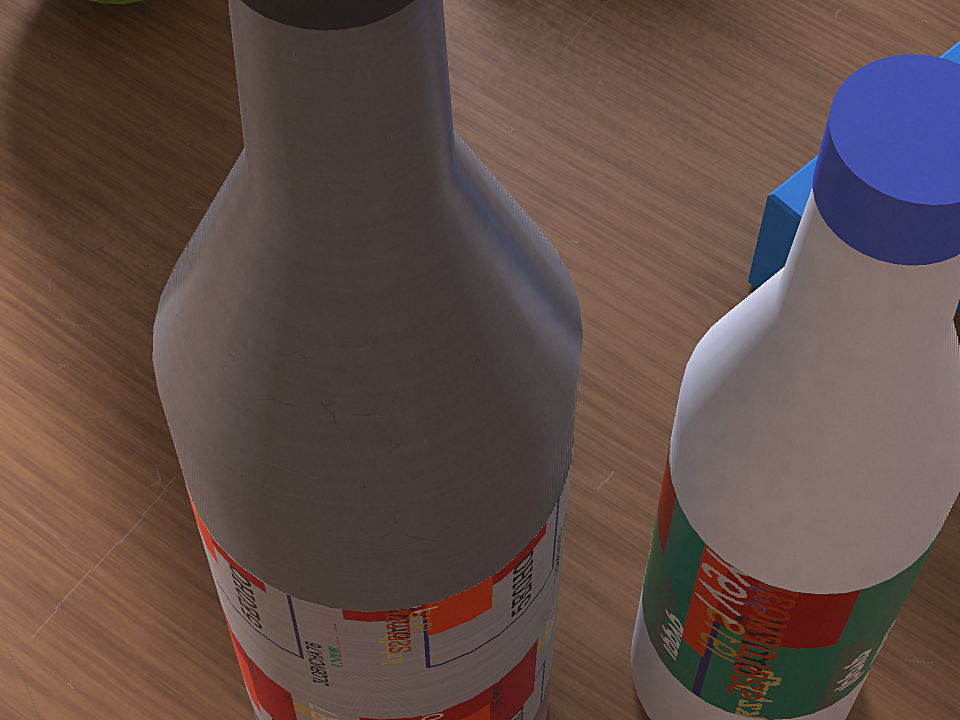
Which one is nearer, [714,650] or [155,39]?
[714,650]

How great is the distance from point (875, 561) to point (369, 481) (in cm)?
11.8

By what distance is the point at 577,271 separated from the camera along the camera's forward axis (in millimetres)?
557

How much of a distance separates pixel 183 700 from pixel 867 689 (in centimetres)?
18.0

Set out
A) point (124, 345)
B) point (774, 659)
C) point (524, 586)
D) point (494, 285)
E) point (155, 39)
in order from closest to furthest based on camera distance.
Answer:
point (494, 285) < point (524, 586) < point (774, 659) < point (124, 345) < point (155, 39)

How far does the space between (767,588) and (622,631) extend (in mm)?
121

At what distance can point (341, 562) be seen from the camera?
322 millimetres

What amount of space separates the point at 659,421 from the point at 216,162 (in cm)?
16.2

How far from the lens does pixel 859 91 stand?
299 mm

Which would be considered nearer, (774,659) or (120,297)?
(774,659)

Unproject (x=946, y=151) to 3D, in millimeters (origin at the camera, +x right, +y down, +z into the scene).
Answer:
(74, -33, 293)

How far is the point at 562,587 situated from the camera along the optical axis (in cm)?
50.5

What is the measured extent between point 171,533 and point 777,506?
212mm

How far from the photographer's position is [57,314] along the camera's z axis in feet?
1.80

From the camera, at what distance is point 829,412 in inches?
13.35

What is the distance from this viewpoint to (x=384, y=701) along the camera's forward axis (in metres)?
0.38

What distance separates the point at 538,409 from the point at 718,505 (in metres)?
0.07

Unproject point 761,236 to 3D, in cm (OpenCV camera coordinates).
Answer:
(8.1, -3.5, 53.2)

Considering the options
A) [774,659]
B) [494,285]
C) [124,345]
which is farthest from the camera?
[124,345]

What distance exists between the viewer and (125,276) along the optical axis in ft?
1.82

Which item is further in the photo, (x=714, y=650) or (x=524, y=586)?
(x=714, y=650)

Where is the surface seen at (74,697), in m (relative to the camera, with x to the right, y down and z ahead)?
(-0.107, 0.089, 0.489)

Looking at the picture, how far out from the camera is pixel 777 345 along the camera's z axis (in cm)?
34.1
